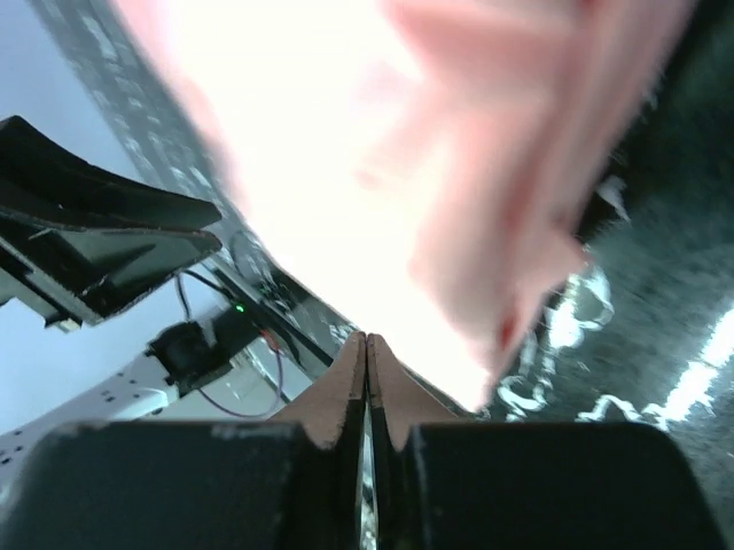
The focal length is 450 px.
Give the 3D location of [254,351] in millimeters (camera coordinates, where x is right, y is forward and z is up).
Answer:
(-275, 1050, -167)

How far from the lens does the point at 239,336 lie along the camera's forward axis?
0.62 m

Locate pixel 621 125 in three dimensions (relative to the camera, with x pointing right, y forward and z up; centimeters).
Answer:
(5.8, 10.3, 3.6)

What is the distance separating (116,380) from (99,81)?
1.142 ft

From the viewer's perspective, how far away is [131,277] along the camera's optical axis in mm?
264

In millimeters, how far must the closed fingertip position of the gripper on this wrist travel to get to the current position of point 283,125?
90

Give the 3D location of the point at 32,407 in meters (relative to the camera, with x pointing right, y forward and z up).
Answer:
(-0.624, 0.817, -0.235)

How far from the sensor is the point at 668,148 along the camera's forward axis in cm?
9.9

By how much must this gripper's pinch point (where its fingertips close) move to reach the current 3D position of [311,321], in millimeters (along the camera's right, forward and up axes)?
(-58, 298, -22)

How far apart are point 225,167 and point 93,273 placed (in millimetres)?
97

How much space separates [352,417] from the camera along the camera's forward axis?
80mm

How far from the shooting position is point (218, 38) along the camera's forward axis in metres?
0.17

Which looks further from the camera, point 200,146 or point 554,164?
point 200,146

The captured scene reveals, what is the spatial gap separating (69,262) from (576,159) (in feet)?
0.84

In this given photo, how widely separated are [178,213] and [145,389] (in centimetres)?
33.5

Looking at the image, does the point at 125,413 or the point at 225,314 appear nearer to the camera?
the point at 125,413

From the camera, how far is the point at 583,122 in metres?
0.11

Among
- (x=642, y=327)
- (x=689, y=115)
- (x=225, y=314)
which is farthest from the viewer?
(x=225, y=314)

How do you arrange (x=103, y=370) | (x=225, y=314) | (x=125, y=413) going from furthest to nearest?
(x=103, y=370), (x=225, y=314), (x=125, y=413)

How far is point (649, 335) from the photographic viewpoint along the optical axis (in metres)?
0.14

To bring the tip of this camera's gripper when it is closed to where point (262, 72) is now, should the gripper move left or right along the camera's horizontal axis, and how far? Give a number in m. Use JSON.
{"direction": "left", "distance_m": 0.039}

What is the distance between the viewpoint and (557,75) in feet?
0.33

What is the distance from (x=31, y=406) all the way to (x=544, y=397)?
94.6 centimetres

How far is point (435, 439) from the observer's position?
33 millimetres

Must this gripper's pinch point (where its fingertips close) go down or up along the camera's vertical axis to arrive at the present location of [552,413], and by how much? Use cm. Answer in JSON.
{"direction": "down", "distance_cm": 4.2}

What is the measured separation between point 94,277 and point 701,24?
11.07 inches

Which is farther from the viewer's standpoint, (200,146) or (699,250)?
(200,146)
